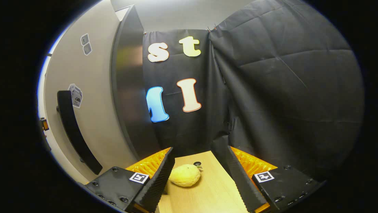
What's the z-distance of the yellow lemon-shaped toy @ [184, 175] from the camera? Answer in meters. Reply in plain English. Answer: Close to 0.468 m.
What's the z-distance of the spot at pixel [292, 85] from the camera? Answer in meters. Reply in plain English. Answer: Close to 0.324 m.
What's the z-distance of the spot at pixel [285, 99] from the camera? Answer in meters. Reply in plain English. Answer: Close to 0.384 m.
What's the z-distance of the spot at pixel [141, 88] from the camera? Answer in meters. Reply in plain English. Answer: Close to 0.516 m.
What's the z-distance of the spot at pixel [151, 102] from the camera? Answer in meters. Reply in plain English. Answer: Close to 0.779 m.
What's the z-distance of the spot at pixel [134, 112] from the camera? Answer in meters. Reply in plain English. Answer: Close to 0.385 m.
